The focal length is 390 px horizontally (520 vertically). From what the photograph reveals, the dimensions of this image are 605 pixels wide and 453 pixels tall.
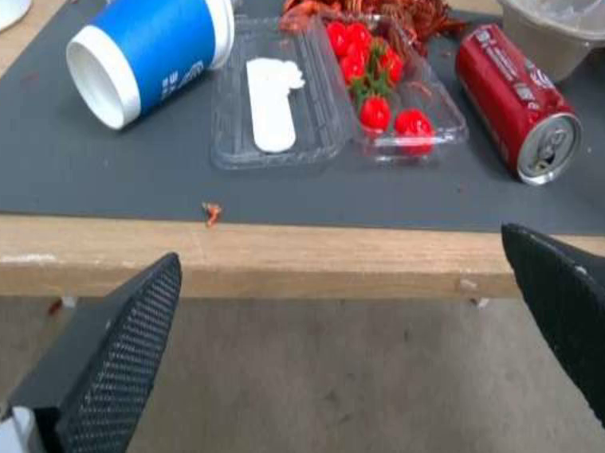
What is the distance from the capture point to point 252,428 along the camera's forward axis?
2.886 feet

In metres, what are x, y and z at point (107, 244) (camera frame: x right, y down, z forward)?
(-0.121, 0.009, 0.242)

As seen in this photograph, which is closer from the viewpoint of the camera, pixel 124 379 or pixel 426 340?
pixel 124 379

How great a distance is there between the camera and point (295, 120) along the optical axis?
1.120 feet

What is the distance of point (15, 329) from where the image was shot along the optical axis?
1011 millimetres

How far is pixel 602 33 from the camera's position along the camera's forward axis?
39.5 cm

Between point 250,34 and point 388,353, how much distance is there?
823mm

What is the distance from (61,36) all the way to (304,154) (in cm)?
28.0

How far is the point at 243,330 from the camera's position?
1.037 meters

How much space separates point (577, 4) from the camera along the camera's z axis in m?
0.502

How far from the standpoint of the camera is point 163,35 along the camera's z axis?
0.298m

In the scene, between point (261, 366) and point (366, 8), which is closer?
point (366, 8)

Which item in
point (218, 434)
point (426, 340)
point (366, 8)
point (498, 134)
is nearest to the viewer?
point (498, 134)

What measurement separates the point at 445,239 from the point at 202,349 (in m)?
0.825

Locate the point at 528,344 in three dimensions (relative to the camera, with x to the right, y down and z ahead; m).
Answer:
(0.696, 0.274, 1.194)

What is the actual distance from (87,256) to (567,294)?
240 mm

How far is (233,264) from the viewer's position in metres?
0.244

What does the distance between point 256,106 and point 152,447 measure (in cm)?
70.3

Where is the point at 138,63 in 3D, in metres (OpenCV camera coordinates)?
(-0.122, -0.091, 0.287)

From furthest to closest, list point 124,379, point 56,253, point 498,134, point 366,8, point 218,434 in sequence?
point 218,434 > point 366,8 > point 498,134 > point 56,253 > point 124,379

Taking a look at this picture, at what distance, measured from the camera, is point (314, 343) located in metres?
1.046

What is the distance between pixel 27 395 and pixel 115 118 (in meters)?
0.262

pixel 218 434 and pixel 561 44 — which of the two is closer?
pixel 561 44
